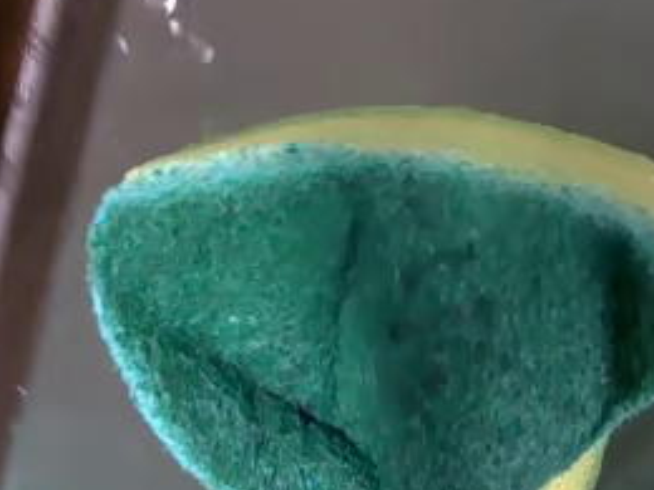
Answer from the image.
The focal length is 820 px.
Point 534,1 is how far from the camera? Report lengths in millimetres. A rough figure will do. -> 200 mm
How far is the folded sponge near 418,325 away from point 587,114? Report lengths in millimetres. A rough figure will do. -> 137 mm
Please determine how far apart point 529,262 and point 534,1 are. Report lengths in millimetres. A rough figure will do. -> 132 mm
Report the depth value at the folded sponge near 418,325. Report lengths in millimetres. A rough figure will do. -> 90 mm
Does point 220,307 lie farther from the camera than point 587,114? -> no
Any idea how far point 245,277 is from point 81,149? Report lengths in millimetres. A rough figure will do. -> 112 mm
How much distance separates the camera from point 529,262? Report lengths in millimetres. A rough figure will do. -> 88 mm
Measure how far point 373,18 and point 220,307 are from each other. Report lengths in millimetres. A rough figure will do. -> 118 mm
